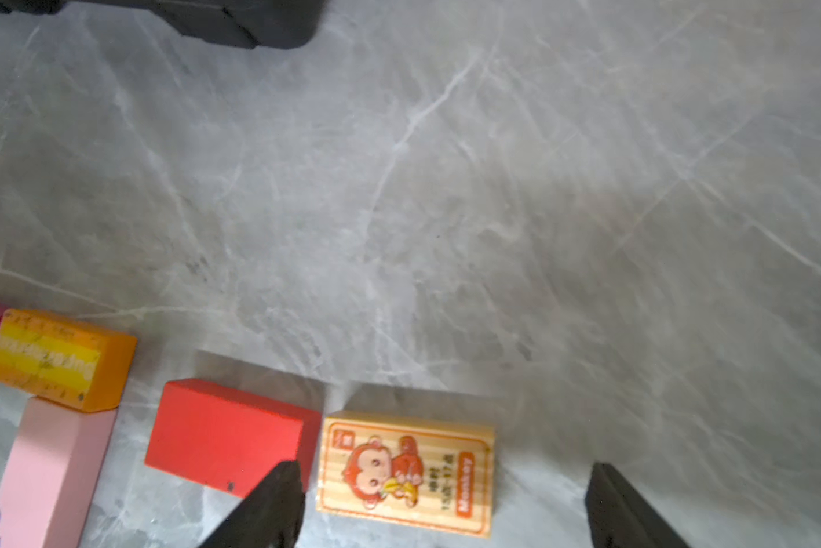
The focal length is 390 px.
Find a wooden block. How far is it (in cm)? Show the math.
Location: (400, 470)
Endpoints: (319, 462), (493, 482)
Size in the image = √((493 − 319)² + (482 − 462)²) = 175 px
True size ≈ 6.0 cm
Depth = focal length × true size ÷ size in the image = 390 × 6.0 ÷ 175 = 13.4 cm
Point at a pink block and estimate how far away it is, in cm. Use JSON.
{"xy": [57, 456], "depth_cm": 15.3}
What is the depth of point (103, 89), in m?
0.202
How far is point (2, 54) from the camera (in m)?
0.219
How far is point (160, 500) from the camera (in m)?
0.158
